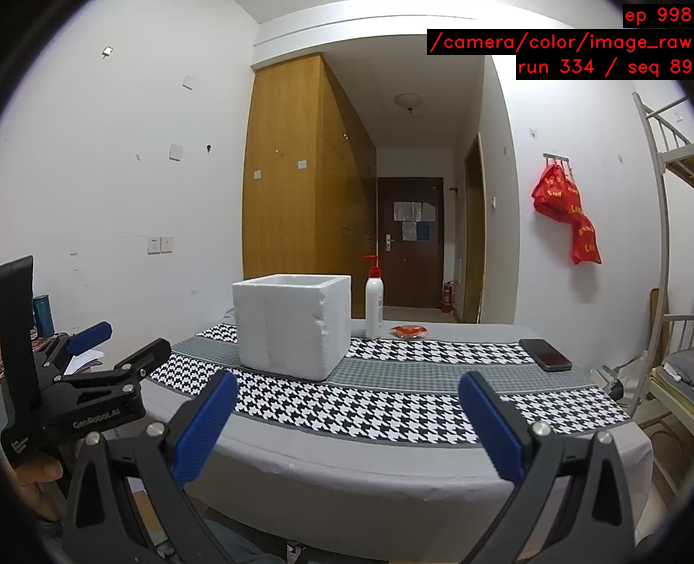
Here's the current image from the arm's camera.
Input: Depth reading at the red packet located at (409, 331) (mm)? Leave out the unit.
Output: 624
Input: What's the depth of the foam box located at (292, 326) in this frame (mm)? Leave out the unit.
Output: 423
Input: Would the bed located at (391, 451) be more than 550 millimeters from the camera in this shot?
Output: Nope.
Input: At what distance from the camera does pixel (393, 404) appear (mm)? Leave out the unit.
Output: 359
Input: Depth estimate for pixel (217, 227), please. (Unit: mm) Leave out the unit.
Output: 1561
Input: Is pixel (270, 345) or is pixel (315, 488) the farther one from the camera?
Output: pixel (270, 345)
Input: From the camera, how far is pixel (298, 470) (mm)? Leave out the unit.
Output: 233
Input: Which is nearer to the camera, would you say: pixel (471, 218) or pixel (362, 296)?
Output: pixel (471, 218)
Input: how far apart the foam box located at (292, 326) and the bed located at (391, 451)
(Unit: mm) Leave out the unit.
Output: 248
